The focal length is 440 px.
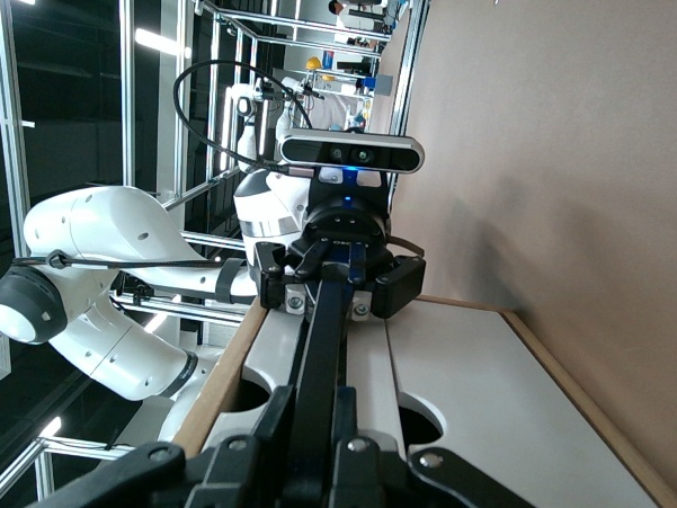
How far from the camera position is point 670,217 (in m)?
0.206

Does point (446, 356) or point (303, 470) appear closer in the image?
point (303, 470)

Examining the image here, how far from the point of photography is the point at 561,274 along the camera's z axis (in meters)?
0.297

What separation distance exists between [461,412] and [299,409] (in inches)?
3.94

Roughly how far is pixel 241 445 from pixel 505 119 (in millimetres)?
436

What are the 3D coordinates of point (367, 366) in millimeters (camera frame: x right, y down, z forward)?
(15, 59, 228)

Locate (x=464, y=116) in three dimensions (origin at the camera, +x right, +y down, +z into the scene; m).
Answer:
(0.180, -0.196, 0.619)

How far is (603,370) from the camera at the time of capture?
0.239 m

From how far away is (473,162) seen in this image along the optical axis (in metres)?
0.542

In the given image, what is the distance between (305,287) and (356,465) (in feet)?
0.501

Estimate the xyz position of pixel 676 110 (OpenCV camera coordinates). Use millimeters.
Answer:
(168, -71, 212)

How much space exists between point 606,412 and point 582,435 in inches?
1.36

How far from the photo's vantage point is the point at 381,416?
188 mm

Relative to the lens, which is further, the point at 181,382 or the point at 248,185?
the point at 181,382

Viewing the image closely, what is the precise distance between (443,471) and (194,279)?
44.0 cm

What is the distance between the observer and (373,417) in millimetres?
187

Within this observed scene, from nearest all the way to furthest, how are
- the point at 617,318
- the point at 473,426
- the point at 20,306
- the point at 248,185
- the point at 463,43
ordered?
the point at 473,426, the point at 617,318, the point at 248,185, the point at 20,306, the point at 463,43

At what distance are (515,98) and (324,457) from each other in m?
0.416

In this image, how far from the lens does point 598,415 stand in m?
0.223

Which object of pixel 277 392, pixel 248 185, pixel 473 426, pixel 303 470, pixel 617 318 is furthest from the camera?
pixel 248 185

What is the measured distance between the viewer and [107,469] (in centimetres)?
10.8

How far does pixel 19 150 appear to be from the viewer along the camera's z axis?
1325mm
